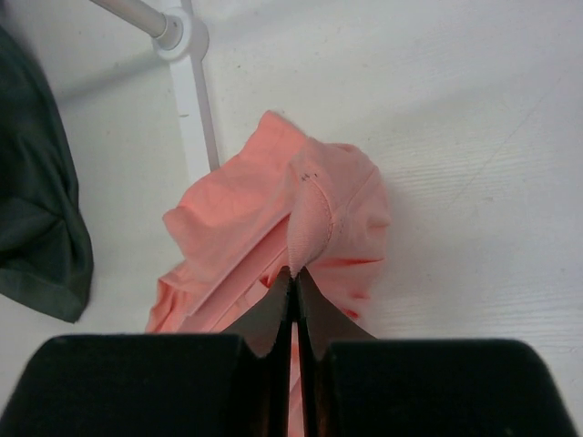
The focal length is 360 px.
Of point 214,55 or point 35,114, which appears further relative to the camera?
point 35,114

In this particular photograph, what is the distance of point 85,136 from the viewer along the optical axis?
1.527 feet

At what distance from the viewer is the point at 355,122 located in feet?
1.11

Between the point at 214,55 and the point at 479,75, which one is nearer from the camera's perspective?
the point at 479,75

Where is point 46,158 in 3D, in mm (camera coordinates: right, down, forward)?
(-337, -87, 471)

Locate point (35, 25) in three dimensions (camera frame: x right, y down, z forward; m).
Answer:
(-0.367, -0.278, 0.495)

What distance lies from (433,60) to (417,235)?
6.09 inches

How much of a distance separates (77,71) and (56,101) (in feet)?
0.17

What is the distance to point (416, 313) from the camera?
1.053 feet

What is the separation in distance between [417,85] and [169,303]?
1.109 feet

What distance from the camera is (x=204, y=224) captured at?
14.72 inches

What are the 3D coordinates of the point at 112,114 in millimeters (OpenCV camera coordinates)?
(-235, -139, 448)

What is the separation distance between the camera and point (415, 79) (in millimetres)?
318

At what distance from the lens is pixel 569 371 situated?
0.919ft

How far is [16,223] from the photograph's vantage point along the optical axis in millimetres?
438

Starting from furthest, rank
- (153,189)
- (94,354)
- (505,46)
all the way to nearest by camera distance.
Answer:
(153,189)
(505,46)
(94,354)

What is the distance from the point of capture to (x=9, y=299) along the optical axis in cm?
52.5

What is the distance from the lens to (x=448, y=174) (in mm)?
310

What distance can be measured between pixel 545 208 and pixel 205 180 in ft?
1.01

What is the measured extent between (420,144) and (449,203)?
2.30 inches

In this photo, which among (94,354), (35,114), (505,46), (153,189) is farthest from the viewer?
(35,114)

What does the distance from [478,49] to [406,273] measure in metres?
0.20

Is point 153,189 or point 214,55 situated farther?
point 153,189
